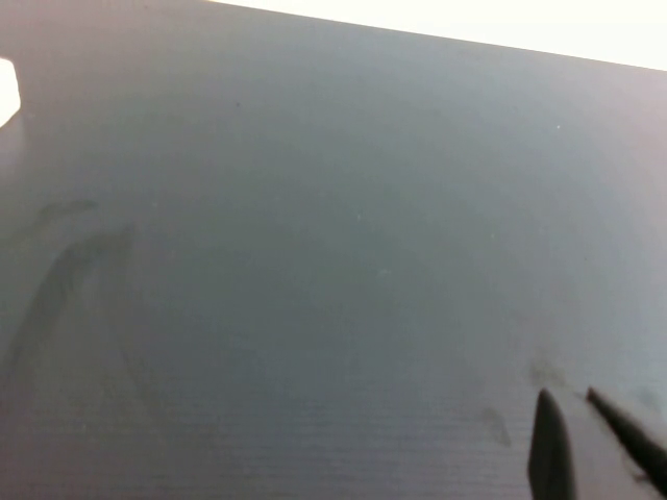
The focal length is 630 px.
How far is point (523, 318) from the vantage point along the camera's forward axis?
29.1 centimetres

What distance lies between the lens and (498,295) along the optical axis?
300mm

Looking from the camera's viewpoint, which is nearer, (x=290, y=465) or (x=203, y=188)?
(x=290, y=465)

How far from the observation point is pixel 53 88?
0.372 meters

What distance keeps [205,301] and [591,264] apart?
7.92 inches

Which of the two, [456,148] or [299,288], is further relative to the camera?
[456,148]

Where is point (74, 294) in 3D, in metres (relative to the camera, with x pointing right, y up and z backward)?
(-0.100, -0.015, -0.253)

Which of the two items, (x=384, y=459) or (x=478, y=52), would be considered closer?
(x=384, y=459)

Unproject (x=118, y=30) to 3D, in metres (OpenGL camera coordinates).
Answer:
(-0.145, 0.159, -0.445)

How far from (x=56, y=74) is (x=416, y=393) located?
0.291 metres

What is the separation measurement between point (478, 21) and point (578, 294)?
33.5 centimetres

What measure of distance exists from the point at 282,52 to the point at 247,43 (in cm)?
2.7

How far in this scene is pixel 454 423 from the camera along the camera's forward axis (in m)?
0.240

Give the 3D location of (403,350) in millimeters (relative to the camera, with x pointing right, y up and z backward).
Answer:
(33, -39, -263)

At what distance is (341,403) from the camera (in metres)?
0.237

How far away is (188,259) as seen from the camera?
280 mm

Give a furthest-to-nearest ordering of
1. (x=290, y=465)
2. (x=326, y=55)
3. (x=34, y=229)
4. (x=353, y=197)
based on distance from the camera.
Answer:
(x=326, y=55)
(x=353, y=197)
(x=34, y=229)
(x=290, y=465)

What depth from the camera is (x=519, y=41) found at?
563mm

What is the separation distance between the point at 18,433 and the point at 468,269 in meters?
0.206

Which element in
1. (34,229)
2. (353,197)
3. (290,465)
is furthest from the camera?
(353,197)

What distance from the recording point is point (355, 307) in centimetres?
27.7

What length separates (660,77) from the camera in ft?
1.827

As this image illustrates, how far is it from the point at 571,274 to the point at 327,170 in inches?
5.56
